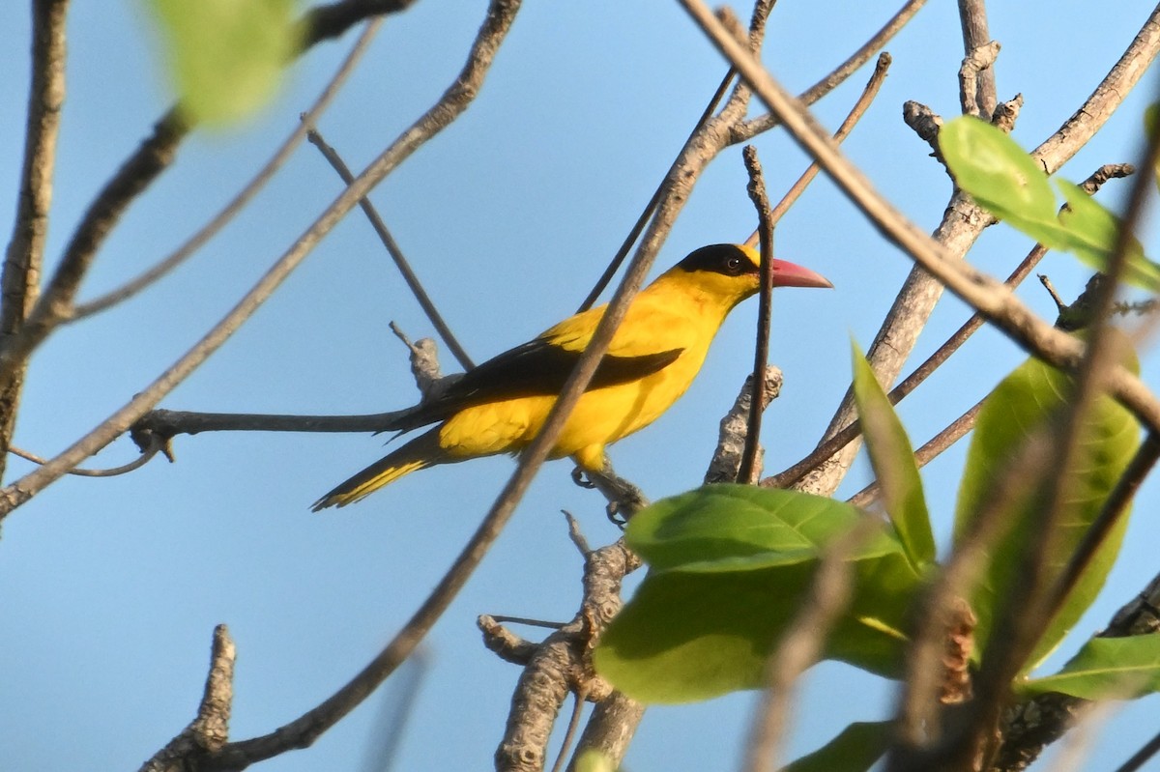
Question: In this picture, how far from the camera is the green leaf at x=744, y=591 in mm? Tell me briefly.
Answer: 784 millimeters from the camera.

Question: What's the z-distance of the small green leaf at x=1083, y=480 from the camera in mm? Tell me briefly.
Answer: Roughly 745 millimeters from the viewpoint.

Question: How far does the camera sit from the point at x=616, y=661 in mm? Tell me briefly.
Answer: About 790 millimeters from the camera.

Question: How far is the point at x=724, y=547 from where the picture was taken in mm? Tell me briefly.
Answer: Maybe 766 millimeters.

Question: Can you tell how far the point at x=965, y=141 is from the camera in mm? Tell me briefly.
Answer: Approximately 699 millimeters.

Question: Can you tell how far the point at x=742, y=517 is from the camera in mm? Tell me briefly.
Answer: 778 millimeters, roughly.

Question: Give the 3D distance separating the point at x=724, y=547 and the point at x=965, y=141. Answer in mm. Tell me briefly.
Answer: About 192 millimeters, straight-line.

